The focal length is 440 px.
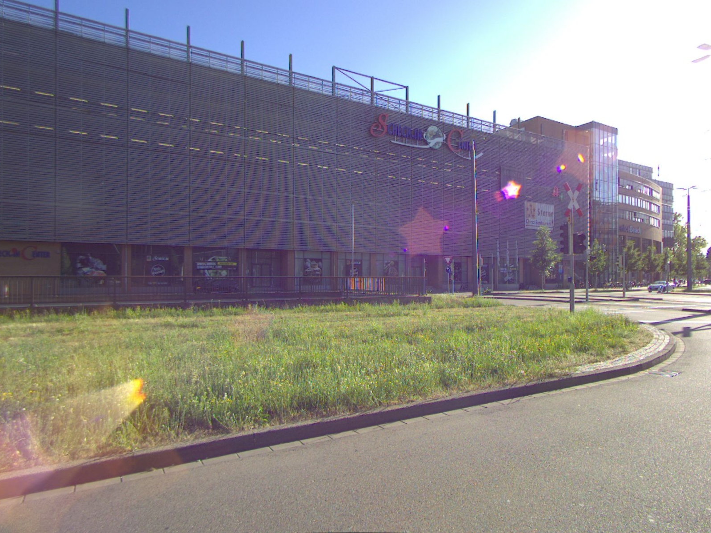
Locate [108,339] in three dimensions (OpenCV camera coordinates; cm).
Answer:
(-550, 155, 978)

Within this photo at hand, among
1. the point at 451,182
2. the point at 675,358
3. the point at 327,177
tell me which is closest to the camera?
the point at 675,358

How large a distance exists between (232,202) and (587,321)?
128 ft

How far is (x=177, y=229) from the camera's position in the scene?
42.0m

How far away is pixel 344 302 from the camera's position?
20360 mm

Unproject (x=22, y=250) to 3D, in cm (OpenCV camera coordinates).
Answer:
(-2762, -130, 3657)

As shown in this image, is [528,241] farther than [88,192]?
Yes

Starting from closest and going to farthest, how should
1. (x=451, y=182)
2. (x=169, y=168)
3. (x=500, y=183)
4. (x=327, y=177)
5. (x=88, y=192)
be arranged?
(x=88, y=192), (x=169, y=168), (x=327, y=177), (x=500, y=183), (x=451, y=182)

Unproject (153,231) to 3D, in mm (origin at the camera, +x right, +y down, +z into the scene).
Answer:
(-18785, -3178, 40994)

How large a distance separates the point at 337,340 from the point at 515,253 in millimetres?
62502

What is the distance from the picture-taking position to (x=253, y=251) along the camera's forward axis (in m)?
48.5

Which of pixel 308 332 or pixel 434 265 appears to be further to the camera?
pixel 434 265

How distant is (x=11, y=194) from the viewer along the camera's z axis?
3576cm

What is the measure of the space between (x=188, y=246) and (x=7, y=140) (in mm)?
16121

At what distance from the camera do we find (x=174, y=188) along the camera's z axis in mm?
41998

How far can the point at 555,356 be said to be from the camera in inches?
304

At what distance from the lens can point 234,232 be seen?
4473 cm

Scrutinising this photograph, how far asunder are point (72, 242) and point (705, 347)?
43.5 metres

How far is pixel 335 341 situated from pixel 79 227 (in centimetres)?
3808

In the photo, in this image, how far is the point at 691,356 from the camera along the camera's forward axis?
8302mm

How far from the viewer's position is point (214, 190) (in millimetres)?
43751

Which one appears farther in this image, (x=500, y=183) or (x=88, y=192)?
(x=500, y=183)

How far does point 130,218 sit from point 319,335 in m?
36.5
